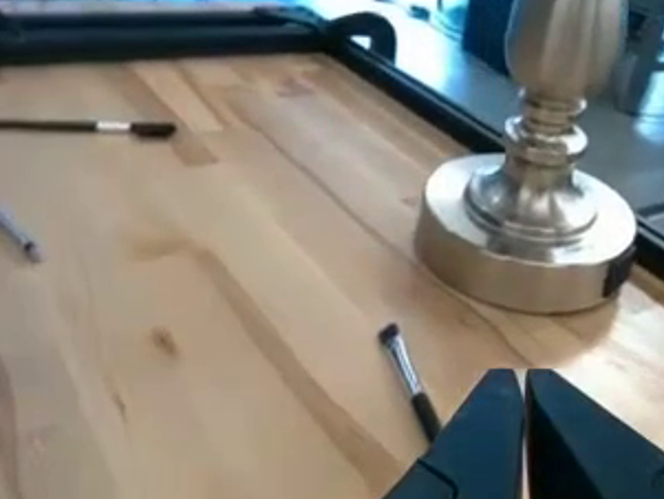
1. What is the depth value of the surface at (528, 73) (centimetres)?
35.2cm
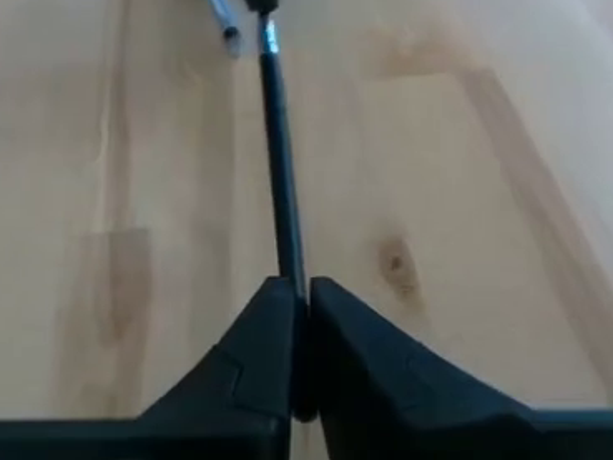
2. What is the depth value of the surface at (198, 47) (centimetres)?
18.3cm
